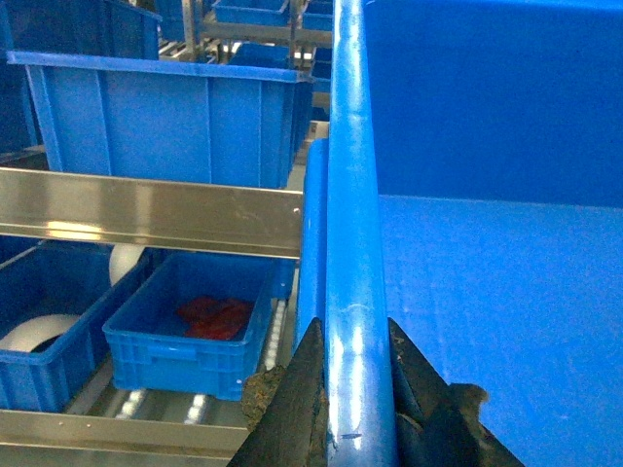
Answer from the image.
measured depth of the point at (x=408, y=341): 8.5 centimetres.
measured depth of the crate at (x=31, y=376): 74.2 centimetres.
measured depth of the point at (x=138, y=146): 51.9 centimetres.
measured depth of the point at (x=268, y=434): 6.4 centimetres.
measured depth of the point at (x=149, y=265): 104.6 centimetres.
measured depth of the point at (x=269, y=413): 6.9 centimetres.
